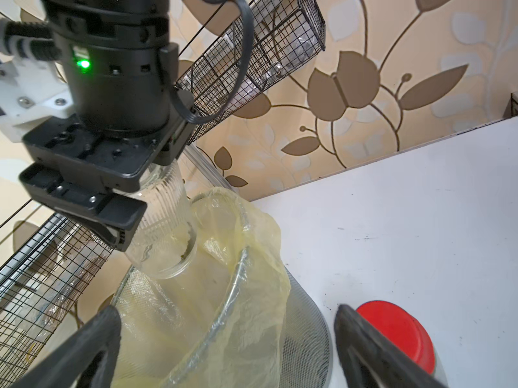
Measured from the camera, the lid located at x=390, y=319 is 23 centimetres away.
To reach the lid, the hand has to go right.
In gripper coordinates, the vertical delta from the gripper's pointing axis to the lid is 12 centimetres down.
